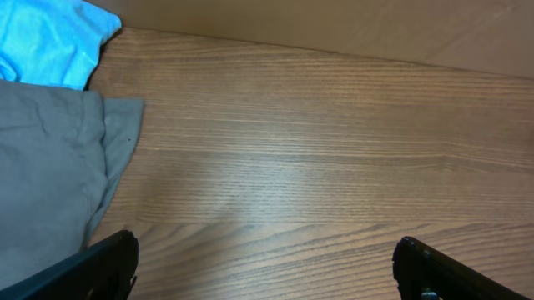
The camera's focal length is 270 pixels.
Q1. Question for the scene: gripper goes 20 centimeters ahead in its facing direction — is the light-blue garment @ x=50, y=37 still beyond it?
A1. Yes.

Q2. Which direction and how far sideways to align the fingertips with the light-blue garment @ x=50, y=37?
A2. Left by 24.9 centimeters.

Q3. How far vertically does the light-blue garment @ x=50, y=37 sit from the gripper's forward line, in the gripper's own frame?
A3. Up by 5.3 centimeters.

